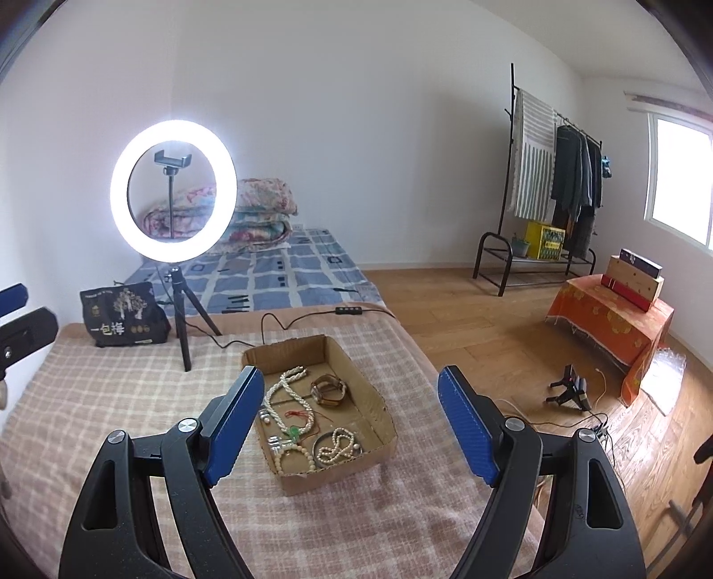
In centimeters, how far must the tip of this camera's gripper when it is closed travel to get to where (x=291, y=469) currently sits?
27.6

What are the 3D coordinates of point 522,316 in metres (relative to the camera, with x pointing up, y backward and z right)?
(-0.126, -1.428, 1.041)

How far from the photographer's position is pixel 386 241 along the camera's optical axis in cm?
190.3

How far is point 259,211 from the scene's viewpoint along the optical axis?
44.14 inches

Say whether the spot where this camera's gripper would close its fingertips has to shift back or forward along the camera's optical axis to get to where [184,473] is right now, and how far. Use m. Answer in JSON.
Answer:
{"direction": "back", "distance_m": 0.078}

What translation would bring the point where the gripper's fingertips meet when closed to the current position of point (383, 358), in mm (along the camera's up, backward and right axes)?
(-90, -418, 66)

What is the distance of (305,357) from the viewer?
508 millimetres

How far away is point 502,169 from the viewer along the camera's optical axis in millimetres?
1845

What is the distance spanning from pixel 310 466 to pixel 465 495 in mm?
215

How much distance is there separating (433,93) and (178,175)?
5.850ft

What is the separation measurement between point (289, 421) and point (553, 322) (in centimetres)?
161.2

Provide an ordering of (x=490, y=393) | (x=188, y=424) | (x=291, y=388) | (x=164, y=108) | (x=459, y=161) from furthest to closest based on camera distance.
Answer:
1. (x=459, y=161)
2. (x=164, y=108)
3. (x=490, y=393)
4. (x=291, y=388)
5. (x=188, y=424)

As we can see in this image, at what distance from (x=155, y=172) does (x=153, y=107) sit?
38.1 cm

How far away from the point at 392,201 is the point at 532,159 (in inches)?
43.08

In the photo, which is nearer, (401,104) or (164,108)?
(164,108)

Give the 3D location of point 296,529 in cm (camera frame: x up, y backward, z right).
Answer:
(-27.6, -23.1, -6.4)

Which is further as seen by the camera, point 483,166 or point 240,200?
point 483,166

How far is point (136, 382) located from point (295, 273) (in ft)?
2.220

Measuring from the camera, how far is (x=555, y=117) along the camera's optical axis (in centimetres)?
133.6

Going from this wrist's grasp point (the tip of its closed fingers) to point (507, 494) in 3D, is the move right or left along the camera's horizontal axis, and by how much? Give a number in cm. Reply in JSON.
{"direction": "right", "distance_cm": 3.7}

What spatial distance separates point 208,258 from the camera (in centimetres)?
112.5

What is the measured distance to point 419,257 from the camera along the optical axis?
2026 mm

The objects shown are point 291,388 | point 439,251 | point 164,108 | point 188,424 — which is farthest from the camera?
point 439,251

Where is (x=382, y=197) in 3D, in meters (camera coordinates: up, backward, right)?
(0.664, -1.751, 0.213)

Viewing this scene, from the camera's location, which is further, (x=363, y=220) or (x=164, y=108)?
(x=363, y=220)

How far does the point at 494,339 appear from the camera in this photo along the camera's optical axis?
121.1cm

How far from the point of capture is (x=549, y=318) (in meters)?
1.350
